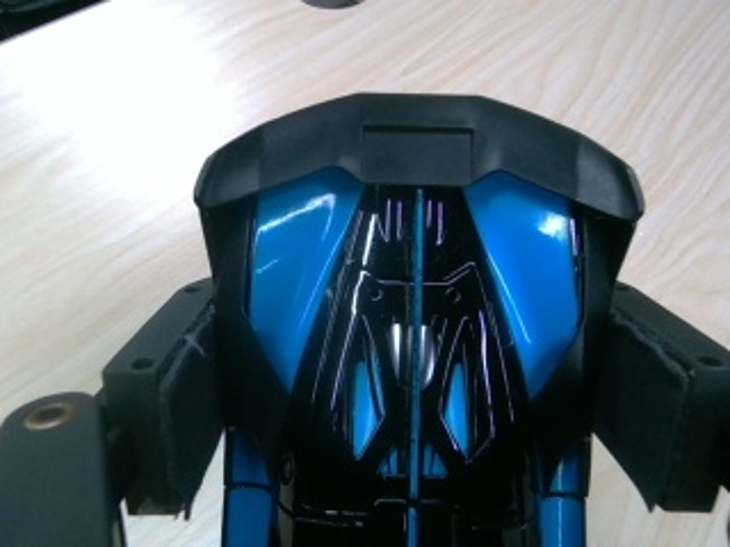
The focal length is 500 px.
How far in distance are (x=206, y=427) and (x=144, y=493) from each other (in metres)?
0.013

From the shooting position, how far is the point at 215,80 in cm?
26.2

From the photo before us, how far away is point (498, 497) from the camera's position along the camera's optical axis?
7.6 cm

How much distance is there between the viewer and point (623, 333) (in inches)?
2.97

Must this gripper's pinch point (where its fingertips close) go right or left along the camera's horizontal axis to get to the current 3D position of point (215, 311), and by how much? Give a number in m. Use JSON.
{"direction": "left", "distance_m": 0.031}

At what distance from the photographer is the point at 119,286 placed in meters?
0.191

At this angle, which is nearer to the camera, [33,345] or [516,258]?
[516,258]

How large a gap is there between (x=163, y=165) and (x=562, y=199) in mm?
199

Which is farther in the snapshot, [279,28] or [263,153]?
[279,28]

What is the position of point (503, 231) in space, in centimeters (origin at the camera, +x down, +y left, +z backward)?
(-0.6, -2.1, -7.6)

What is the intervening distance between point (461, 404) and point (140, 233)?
0.174 meters

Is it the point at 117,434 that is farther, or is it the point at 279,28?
the point at 279,28

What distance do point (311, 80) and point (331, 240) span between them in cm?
21.4

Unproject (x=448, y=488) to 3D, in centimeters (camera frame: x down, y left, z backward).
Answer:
(3.3, -1.3, -7.6)

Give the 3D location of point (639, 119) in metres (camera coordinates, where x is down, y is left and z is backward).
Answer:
(-0.081, -0.144, -0.260)

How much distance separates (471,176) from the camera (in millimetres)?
75

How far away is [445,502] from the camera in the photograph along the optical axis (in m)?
0.076

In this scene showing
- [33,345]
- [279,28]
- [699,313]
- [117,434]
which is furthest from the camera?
[279,28]

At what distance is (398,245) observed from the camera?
77mm

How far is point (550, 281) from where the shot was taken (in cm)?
7.7

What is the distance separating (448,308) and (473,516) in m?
0.032

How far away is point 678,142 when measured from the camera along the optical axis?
9.93 inches

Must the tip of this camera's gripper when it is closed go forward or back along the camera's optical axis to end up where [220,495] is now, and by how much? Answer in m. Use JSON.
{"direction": "forward", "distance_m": 0.037}

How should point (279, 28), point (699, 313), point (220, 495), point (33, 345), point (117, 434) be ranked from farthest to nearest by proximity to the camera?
point (279, 28) > point (699, 313) > point (33, 345) > point (220, 495) > point (117, 434)

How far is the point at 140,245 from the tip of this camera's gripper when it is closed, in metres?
0.135

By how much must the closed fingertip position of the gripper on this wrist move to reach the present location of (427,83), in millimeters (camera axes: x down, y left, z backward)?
(-111, -27, -156)
